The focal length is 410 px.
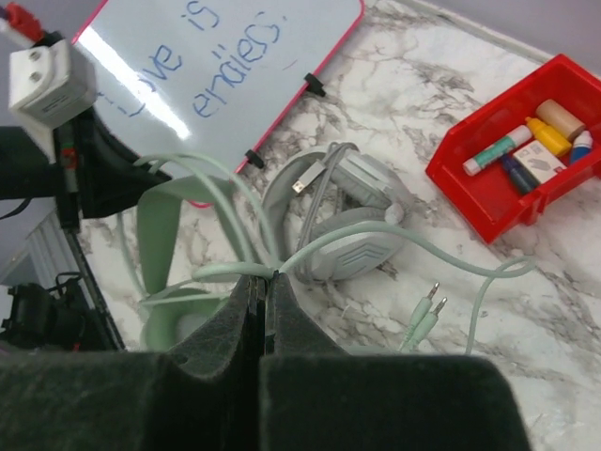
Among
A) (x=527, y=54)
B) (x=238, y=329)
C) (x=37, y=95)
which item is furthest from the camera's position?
(x=527, y=54)

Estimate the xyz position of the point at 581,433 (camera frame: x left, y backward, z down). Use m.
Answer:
(-0.264, -0.388, 0.196)

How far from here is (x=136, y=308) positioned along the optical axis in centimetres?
65.9

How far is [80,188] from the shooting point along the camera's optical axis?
0.310 meters

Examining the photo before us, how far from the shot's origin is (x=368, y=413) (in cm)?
3.1

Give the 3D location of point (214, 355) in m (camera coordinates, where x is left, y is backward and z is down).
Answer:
(0.016, -0.075, 0.024)

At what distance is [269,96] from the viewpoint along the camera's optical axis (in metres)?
0.635

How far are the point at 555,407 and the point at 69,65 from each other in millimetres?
502

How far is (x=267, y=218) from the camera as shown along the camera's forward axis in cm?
56.7

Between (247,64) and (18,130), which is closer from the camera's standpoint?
(18,130)

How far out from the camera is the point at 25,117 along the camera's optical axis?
0.243 meters

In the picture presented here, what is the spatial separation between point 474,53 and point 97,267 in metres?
0.713

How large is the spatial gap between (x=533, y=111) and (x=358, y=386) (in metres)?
0.559

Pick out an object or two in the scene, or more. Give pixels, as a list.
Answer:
- thin mint-green cable (424, 244)

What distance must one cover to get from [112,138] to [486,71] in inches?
19.27

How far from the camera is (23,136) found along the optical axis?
11.45 inches

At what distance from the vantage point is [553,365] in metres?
0.415

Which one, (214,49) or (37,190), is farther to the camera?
(214,49)
